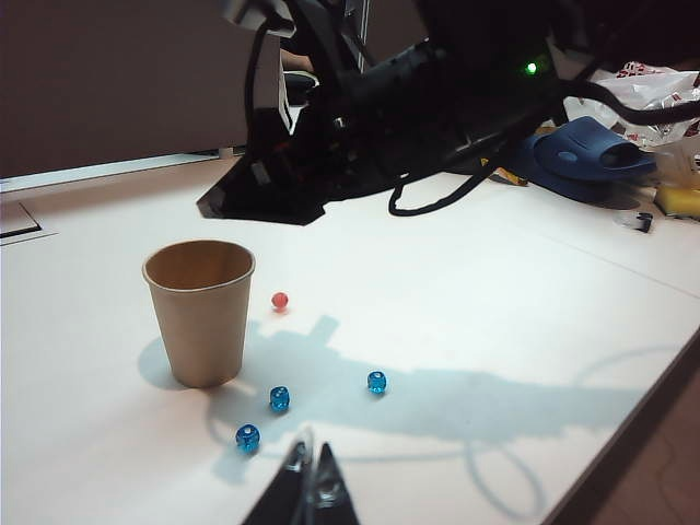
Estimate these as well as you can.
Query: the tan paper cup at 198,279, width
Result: 6.1 centimeters
